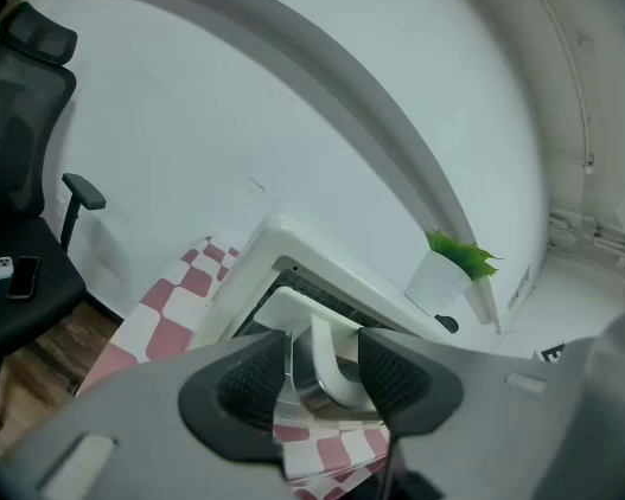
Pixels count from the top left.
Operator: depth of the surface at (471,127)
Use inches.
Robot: Close to 21 inches.
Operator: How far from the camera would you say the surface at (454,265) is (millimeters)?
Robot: 249 millimeters.
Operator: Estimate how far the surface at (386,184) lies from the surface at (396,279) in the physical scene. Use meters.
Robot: Close to 0.49 meters.
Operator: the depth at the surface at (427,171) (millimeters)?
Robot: That's 634 millimeters.
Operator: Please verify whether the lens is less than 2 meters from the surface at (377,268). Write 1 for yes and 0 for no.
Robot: 1
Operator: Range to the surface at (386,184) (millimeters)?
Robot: The surface at (386,184) sits about 693 millimeters away.
